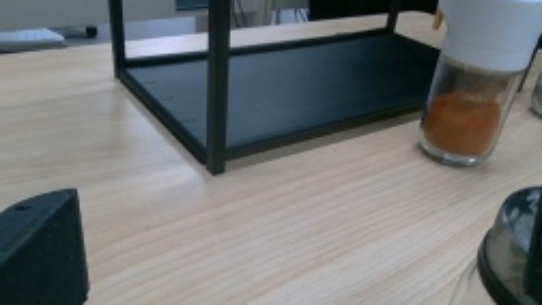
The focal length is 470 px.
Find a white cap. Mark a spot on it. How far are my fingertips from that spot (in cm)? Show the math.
Where the fingertips would meet: pixel (293, 207), depth ≈ 11.4 cm
White cap: pixel (495, 9), depth ≈ 30.3 cm
Forward = object depth − fingertip depth = 30.3 − 11.4 = 18.9 cm
Right of the fingertips ≈ 14.8 cm
Down from the fingertips ≈ -11.7 cm
Total distance = √(forward² + right² + down²) = √(18.9² + 14.8² + (-11.7)²) = 26.7 cm
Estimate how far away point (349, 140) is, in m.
0.41
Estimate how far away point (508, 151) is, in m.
0.41
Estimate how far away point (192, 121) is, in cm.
39.5
